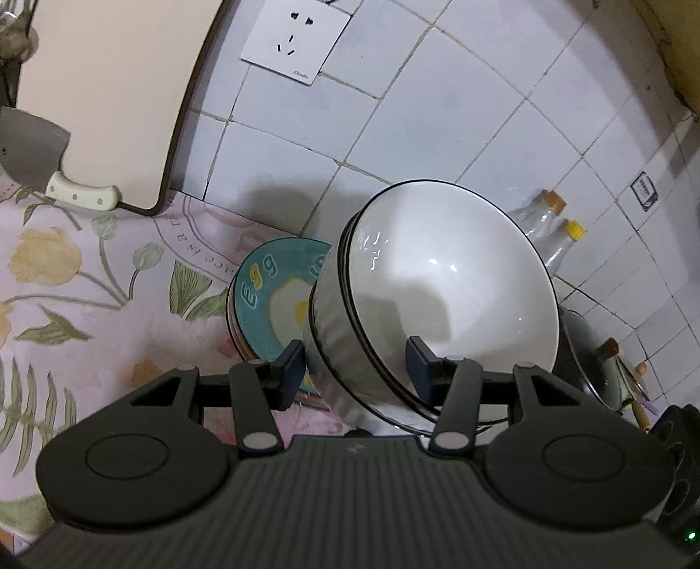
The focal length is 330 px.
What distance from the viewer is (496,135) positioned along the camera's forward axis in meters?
0.371

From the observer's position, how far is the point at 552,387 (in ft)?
0.249

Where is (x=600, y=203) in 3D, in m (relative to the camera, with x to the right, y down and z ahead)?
(0.447, -0.120, 0.455)

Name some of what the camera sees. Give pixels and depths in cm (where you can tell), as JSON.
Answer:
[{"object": "cleaver", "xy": [40, 162]}, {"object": "cutting board", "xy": [110, 88], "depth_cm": 23.9}, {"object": "floral cloth", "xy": [88, 285], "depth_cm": 25.4}, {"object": "dark pan", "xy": [600, 355], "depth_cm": 50.5}]

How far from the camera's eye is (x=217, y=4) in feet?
0.702

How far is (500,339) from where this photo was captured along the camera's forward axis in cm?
16.9

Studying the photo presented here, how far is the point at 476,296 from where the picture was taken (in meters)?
0.183

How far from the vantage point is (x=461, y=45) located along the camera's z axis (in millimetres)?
286

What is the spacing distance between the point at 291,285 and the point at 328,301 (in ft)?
0.826

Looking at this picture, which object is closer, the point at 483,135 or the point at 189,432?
the point at 189,432

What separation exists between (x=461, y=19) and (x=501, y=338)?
1.068 feet

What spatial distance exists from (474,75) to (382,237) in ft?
0.924

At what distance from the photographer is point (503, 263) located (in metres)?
0.174

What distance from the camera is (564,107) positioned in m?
0.334

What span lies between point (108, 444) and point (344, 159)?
0.390 m

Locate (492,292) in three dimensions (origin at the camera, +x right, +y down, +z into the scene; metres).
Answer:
(0.082, 0.013, 0.178)

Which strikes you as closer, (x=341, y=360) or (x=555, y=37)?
(x=341, y=360)

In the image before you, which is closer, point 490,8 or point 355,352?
point 355,352
